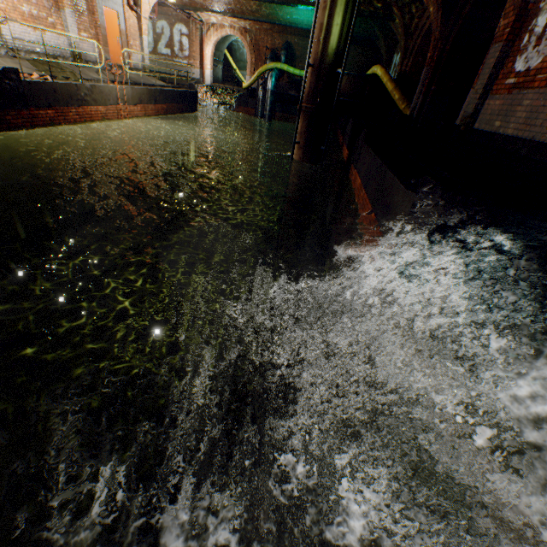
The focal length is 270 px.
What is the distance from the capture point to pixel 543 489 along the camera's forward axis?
4.15 feet

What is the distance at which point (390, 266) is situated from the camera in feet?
11.5

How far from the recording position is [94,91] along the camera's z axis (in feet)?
33.3

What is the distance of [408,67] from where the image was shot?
13180mm

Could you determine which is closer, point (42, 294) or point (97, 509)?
point (97, 509)

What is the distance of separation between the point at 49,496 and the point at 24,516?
34cm

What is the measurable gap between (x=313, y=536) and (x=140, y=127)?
52.3 feet

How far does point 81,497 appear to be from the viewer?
15.2ft

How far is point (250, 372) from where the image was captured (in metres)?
6.73

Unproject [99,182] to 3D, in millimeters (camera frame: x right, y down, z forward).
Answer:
(-7254, -3796, 11406)

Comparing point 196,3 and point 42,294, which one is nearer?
point 42,294

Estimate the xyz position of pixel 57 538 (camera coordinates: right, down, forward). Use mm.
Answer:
(-3320, 4069, 4207)

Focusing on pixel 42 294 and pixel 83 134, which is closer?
pixel 42 294

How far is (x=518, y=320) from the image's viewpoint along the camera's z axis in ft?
5.32

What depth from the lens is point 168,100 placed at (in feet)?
49.3

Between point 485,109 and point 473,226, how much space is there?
19.2ft

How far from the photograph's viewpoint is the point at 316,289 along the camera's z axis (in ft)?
29.9

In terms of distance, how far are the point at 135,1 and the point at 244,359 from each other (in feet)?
61.6

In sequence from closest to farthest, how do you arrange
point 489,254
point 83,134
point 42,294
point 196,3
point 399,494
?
point 489,254, point 399,494, point 42,294, point 83,134, point 196,3

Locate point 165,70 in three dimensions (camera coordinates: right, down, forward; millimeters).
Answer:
(-9444, -17731, 23891)

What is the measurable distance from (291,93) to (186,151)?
37.0 ft

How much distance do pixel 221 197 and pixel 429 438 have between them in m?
17.0

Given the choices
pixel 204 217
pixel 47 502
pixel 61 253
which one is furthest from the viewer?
pixel 204 217
